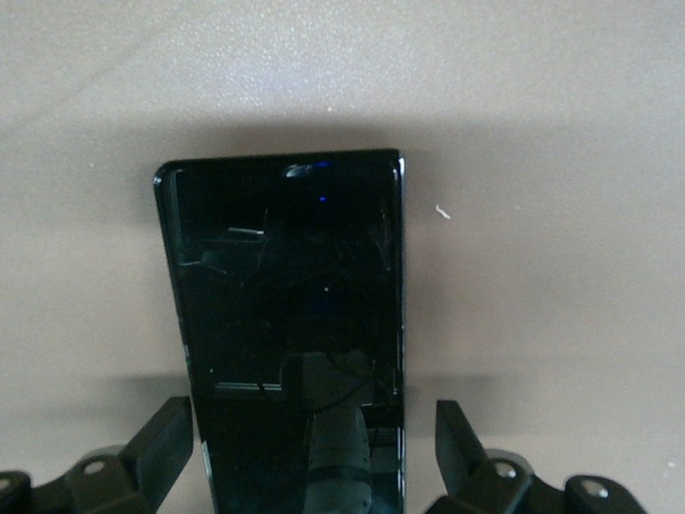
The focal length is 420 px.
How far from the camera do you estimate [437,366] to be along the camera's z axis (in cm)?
14.8

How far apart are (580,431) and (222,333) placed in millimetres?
141

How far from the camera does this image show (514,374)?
150mm

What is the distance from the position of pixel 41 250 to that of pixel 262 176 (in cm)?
7.8

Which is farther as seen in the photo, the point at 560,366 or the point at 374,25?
the point at 560,366

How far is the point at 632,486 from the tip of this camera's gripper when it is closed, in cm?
13.4

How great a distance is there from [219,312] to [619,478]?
0.566 feet

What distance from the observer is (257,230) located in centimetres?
11.7

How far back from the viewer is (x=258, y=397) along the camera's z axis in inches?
5.27

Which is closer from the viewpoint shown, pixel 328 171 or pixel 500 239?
pixel 328 171

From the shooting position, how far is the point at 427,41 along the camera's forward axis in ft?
0.377

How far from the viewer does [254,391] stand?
133mm

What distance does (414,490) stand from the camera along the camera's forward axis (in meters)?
0.166

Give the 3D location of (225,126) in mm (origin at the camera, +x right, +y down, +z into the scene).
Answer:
(-35, -38, 121)

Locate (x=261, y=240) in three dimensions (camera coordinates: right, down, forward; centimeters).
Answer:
(-2.4, -0.5, 11.8)

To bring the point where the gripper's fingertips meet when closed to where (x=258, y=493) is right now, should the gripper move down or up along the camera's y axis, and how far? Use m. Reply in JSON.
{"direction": "down", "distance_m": 0.024}

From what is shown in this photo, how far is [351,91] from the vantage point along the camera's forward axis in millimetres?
119

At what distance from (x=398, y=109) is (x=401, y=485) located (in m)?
0.128

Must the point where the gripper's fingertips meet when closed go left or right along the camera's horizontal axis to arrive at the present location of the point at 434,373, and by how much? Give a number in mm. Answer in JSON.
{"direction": "right", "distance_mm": 43}

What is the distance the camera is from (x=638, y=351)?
0.149m

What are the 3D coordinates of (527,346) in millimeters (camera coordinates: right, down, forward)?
(65, 31, 147)

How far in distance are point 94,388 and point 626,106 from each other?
198mm

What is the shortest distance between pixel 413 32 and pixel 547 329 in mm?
107

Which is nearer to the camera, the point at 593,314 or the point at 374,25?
the point at 374,25

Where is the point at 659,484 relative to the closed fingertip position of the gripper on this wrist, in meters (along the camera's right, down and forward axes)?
(0.140, 0.033, 0.006)
